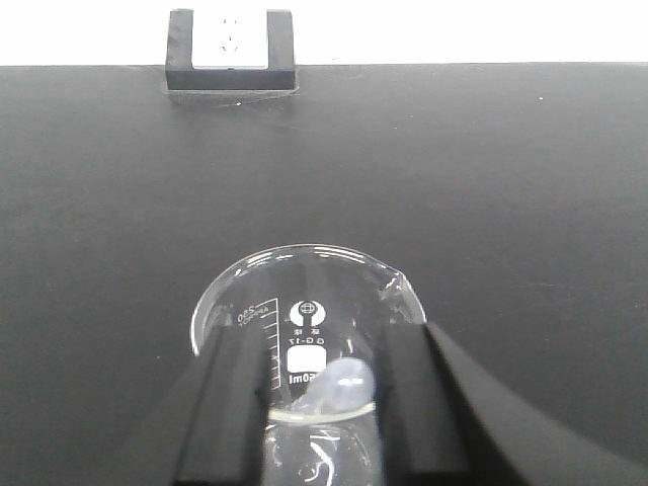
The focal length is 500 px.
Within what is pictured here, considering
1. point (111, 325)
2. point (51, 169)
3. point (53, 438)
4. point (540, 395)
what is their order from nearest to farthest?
point (53, 438)
point (540, 395)
point (111, 325)
point (51, 169)

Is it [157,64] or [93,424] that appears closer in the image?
[93,424]

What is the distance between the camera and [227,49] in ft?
1.883

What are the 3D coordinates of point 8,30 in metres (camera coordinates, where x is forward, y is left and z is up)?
(0.606, 0.379, 0.237)

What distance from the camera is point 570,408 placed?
24.6 centimetres

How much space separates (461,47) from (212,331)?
2.130 feet

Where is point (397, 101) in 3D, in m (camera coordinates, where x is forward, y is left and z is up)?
(0.566, -0.083, 0.142)

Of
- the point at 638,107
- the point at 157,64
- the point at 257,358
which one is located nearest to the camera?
the point at 257,358

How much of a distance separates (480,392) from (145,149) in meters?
0.436

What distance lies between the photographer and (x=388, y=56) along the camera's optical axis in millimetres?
663

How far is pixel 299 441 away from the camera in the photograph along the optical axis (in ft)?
0.516

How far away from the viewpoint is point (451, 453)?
0.074 meters

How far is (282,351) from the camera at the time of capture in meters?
0.213

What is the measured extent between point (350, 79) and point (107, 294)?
0.416m

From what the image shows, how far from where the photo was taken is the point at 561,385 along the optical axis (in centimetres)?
25.7

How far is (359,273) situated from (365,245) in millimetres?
157

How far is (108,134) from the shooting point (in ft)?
1.589

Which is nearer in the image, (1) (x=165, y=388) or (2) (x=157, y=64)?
(1) (x=165, y=388)

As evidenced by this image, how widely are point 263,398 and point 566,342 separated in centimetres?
24.0

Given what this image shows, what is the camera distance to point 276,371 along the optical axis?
0.711ft

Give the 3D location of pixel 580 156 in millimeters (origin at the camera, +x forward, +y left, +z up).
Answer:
(467, -237, 66)

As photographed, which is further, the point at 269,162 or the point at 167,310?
the point at 269,162

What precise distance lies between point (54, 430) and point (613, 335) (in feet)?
0.963
